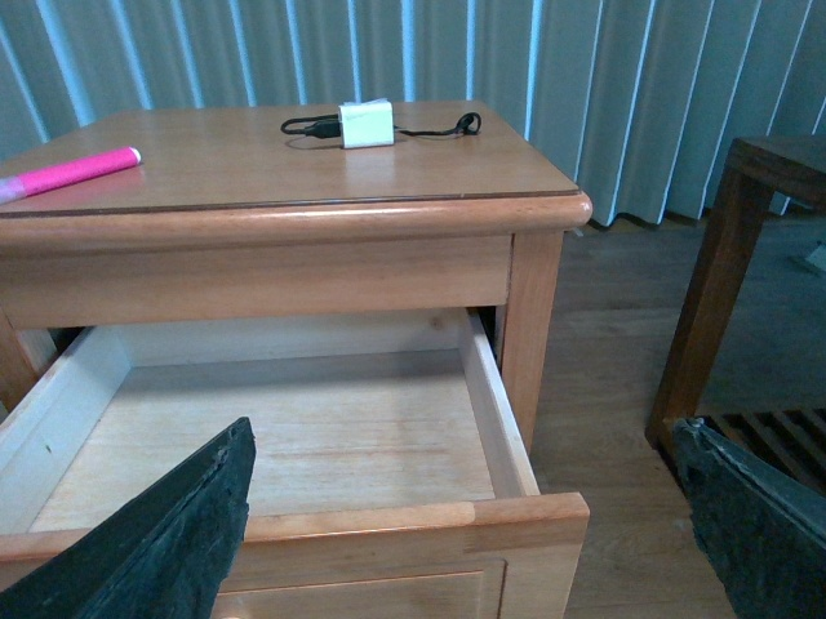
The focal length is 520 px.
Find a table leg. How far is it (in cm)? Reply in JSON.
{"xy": [741, 203], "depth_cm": 61.7}
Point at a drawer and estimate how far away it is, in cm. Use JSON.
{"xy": [429, 542], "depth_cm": 24.4}
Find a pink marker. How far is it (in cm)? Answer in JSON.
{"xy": [30, 183], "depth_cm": 36.8}
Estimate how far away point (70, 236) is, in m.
0.335
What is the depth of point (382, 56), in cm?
131.2
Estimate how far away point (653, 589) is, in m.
0.614
